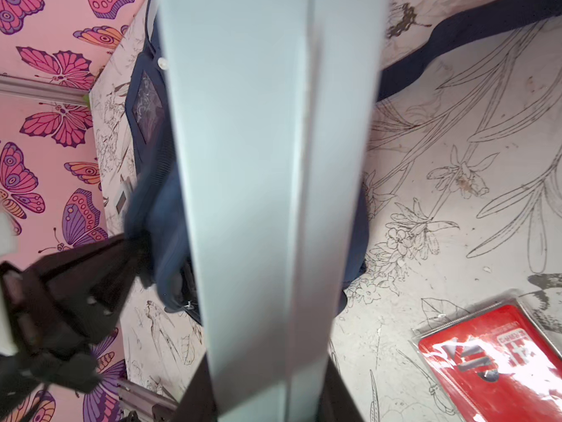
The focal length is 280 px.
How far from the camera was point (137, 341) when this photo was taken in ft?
2.106

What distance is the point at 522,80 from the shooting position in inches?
7.74

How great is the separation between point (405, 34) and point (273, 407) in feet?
0.878

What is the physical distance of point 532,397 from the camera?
214 millimetres

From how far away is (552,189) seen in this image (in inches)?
7.68

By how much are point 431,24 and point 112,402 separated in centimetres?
94.8

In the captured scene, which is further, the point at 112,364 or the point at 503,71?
the point at 112,364

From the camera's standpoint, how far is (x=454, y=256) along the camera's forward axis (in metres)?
0.235

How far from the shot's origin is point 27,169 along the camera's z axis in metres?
0.663

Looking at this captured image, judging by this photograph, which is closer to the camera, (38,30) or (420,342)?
(420,342)

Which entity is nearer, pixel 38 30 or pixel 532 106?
pixel 532 106

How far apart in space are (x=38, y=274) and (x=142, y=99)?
288 millimetres

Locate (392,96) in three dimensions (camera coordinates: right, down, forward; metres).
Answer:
(0.096, -0.093, 0.248)

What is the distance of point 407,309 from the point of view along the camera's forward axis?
262mm

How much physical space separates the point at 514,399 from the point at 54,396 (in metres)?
0.842

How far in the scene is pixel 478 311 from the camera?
229mm

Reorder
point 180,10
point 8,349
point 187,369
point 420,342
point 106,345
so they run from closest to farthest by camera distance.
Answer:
1. point 180,10
2. point 8,349
3. point 420,342
4. point 187,369
5. point 106,345

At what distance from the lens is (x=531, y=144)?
19.8 centimetres

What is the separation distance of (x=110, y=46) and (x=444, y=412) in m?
0.847

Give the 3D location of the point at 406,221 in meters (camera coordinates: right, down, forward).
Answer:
(0.107, 0.008, 0.253)

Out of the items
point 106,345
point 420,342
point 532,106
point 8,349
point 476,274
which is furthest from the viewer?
point 106,345

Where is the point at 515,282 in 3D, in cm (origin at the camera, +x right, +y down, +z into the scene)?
(16.4, 4.6, 21.4)

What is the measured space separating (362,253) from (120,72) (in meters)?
0.629
